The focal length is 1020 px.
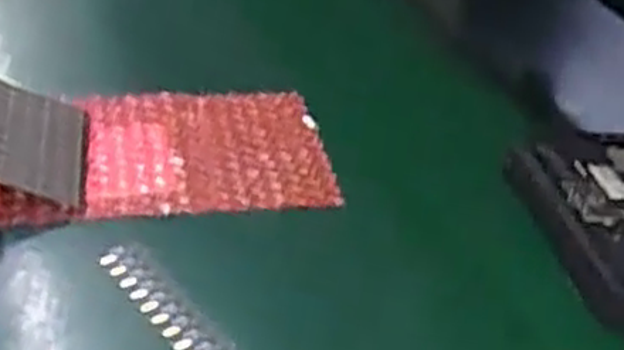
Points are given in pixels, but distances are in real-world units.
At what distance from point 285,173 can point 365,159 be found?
0.26m

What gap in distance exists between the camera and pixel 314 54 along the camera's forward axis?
2.740 feet

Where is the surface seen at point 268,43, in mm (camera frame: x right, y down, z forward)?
(-36, -110, 853)

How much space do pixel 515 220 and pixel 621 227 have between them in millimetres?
75

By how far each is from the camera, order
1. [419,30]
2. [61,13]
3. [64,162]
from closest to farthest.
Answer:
[64,162] → [419,30] → [61,13]

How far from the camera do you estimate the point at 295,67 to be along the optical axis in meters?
0.84

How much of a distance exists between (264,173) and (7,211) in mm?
136

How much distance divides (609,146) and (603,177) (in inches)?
1.66

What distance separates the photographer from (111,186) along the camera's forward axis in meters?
0.56

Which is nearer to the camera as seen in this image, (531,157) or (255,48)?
(531,157)

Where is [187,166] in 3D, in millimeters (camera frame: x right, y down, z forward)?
(-69, -5, 577)

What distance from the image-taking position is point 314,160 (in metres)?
0.59

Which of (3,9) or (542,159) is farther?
(3,9)

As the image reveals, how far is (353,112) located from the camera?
839mm

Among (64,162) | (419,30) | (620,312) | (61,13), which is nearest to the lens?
(620,312)

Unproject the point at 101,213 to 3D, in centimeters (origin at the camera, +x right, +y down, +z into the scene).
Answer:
(-11.0, 2.0, 54.5)

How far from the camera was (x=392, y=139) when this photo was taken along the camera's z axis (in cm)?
81.3

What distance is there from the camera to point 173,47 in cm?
89.8

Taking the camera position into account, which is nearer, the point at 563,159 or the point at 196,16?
the point at 563,159

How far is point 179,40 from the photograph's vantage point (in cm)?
89.4

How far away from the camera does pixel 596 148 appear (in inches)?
23.85

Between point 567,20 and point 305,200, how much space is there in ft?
1.69

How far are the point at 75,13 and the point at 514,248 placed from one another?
1.735 ft
